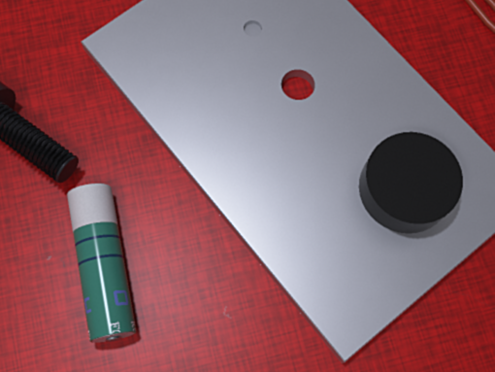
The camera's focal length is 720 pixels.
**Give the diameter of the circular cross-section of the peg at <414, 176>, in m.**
about 0.045 m

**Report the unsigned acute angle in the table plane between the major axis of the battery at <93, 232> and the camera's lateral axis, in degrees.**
about 77°

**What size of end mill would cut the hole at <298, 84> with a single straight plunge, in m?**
about 0.017 m

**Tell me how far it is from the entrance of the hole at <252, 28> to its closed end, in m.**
about 0.003 m

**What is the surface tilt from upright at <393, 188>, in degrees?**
about 90°

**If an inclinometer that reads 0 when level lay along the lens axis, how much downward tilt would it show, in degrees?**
about 72°

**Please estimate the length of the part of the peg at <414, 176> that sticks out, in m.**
about 0.018 m

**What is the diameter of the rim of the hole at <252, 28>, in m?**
about 0.010 m

